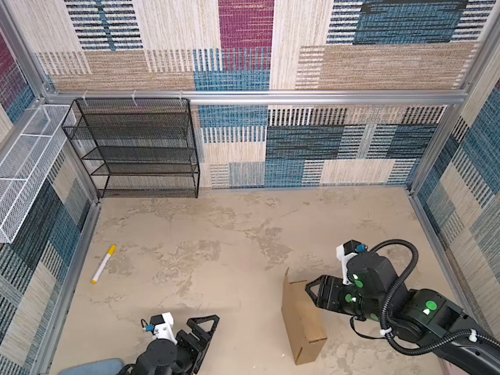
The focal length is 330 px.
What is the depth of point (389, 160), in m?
1.207
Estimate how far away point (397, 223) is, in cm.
116.0
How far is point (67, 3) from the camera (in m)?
0.785
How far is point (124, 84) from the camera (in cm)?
94.9
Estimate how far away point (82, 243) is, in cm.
114.7
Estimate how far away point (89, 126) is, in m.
1.023
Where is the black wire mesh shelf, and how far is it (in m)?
(132, 147), 1.126 m
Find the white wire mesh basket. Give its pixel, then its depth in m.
(0, 210), 0.718 m
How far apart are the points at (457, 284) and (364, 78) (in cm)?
69.6
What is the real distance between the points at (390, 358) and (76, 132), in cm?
103.4
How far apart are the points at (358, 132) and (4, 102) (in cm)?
101.2
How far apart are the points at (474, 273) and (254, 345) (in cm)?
67.9
